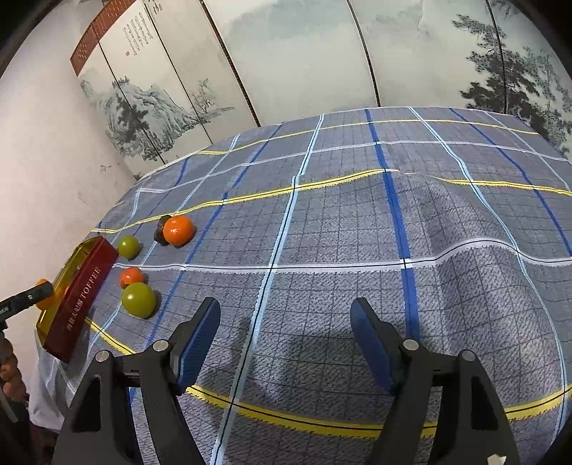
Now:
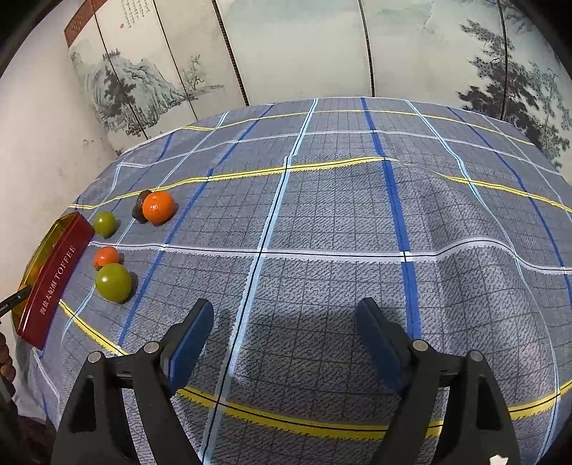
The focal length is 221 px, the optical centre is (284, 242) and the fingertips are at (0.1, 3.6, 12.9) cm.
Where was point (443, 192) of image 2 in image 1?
[441, 198]
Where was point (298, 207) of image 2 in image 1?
[306, 224]
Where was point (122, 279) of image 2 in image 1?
[146, 296]
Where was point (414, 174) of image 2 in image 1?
[413, 182]
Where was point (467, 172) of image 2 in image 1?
[469, 174]
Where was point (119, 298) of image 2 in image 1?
[144, 314]
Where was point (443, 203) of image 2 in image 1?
[442, 208]
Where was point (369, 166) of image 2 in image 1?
[371, 179]
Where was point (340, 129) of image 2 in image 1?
[345, 144]
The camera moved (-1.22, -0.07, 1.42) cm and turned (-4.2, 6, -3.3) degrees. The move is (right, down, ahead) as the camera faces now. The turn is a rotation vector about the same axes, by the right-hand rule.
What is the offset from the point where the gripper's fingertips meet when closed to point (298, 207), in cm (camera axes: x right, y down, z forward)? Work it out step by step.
In image 1: (306, 224)
Lens distortion: small
Corrected for the turn = (306, 224) rotated by (4.2, -6, 3.3) degrees = (284, 208)
Parallax in x = 284 - 298 = -14 px
Pixels from centre = 284 - 284 = 0 px
Depth = (focal length * move right - pixels from centre * move ahead) / parallax = (221 * (-1.22) - 0 * 1.42) / (-14) = (-269.62 - 0) / (-14) = -269.62 / (-14) = 19.3 cm
Right of the camera = (x - centre x) * depth / focal length = (298 - 284) * 19.3 / 221 = 1.2 cm
Down from the camera = (y - centre y) * depth / focal length = (207 - 242) * 19.3 / 221 = -3.1 cm
From the fingertips = (right, down, depth) - fingertips = (1.2, -3.1, 19.3) - (0.1, 3.6, 12.9) = (1.1, -6.7, 6.4) cm
Would the fingertips close on that exact spot? no
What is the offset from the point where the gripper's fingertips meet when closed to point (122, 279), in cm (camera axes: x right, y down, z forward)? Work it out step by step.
In image 1: (146, 296)
Lens distortion: too large to triangulate
Depth by eye: about 15.1 cm
Right of the camera: about -14.1 cm
Down from the camera: about 3.2 cm
From the fingertips = (right, down, depth) - fingertips = (-14.1, 3.2, 15.1) - (0.1, 3.6, 12.9) = (-14.2, -0.4, 2.2) cm
Would the fingertips close on that exact spot? no
